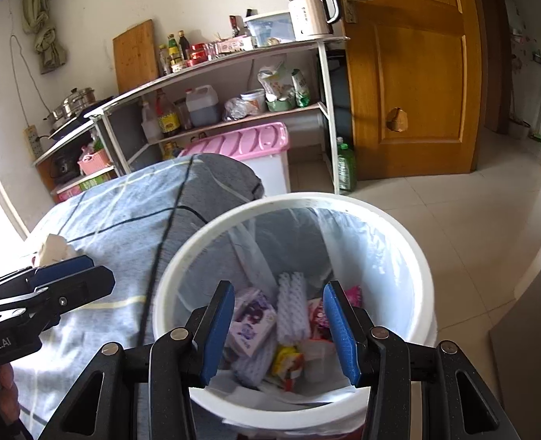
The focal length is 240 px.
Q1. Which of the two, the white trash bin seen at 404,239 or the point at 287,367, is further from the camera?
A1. The point at 287,367, I'd say.

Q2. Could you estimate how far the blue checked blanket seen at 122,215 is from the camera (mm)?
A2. It's 340 mm away.

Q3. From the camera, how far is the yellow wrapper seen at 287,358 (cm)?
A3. 24.0 cm or so.

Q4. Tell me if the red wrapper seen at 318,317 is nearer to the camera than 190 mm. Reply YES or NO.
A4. NO

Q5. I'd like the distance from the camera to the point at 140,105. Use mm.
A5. Looks like 1178 mm.

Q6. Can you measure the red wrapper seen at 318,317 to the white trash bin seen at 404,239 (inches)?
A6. Straight line: 5.4 in.

